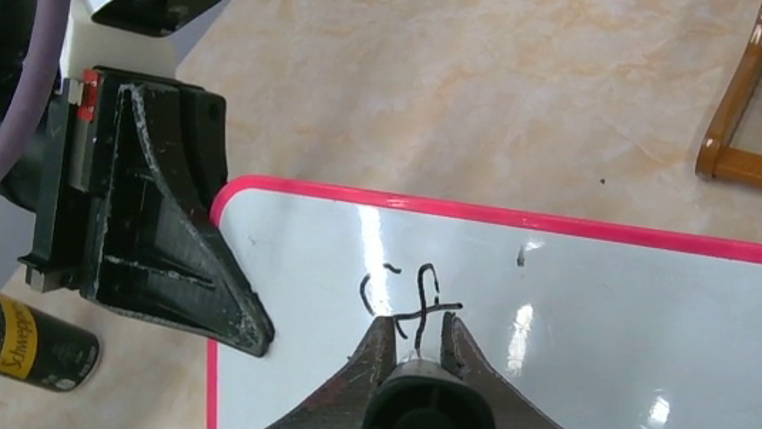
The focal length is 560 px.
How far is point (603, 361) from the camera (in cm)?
18.9
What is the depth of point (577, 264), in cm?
19.0
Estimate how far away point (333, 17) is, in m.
0.616
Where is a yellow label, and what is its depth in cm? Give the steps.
Position in the image: (19, 347)
Edges: (15, 376), (17, 302)
Size in the image = sqrt((17 - 15)**2 + (376 - 302)**2) = 74 px
Actual size ~ 5.8 cm
Distance = focal length * actual size / size in the image = 560 * 5.8 / 74 = 43.9 cm
